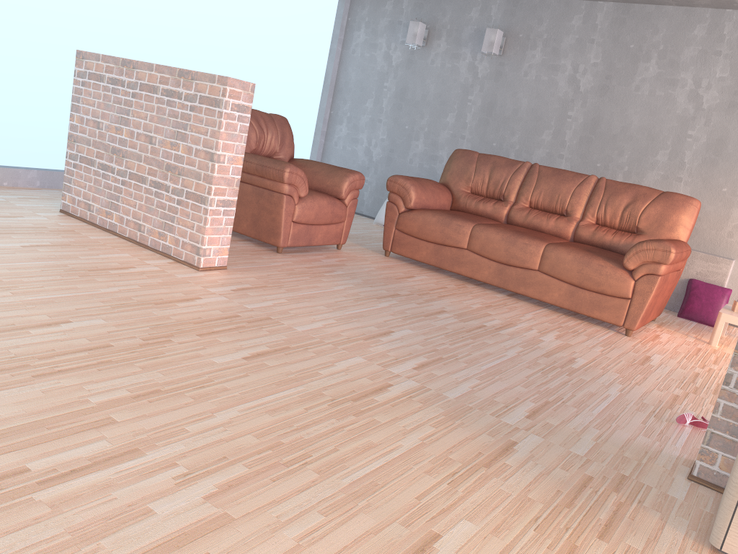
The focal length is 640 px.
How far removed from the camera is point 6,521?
1.33 meters

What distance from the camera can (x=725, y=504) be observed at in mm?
1762

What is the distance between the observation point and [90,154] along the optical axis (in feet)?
13.3

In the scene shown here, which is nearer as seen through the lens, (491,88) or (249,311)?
(249,311)

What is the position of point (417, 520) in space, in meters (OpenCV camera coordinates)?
(0.12, 0.62, 1.64)

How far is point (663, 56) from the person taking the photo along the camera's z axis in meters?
5.48

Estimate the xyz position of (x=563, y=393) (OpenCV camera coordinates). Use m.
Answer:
(0.86, 0.51, 2.82)

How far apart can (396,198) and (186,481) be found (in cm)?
368

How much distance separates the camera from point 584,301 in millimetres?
4268

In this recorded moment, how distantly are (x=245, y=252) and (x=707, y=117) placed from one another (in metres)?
3.97

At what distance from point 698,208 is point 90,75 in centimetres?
425

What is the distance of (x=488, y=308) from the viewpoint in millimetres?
4122

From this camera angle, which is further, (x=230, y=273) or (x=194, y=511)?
(x=230, y=273)

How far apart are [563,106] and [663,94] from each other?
2.83 ft

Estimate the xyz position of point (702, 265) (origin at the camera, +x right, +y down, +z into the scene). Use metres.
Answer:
(2.75, -0.09, 5.26)

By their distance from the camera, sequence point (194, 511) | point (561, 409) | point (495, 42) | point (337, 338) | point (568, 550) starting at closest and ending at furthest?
point (194, 511) < point (568, 550) < point (561, 409) < point (337, 338) < point (495, 42)

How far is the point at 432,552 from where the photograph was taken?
1.52m

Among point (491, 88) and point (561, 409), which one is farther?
point (491, 88)

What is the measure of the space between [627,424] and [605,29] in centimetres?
433

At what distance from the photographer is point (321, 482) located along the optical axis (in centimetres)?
172

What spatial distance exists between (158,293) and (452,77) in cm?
456

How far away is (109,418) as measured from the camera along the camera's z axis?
1.82 metres

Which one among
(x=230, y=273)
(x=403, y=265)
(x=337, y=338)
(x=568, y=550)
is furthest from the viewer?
(x=403, y=265)
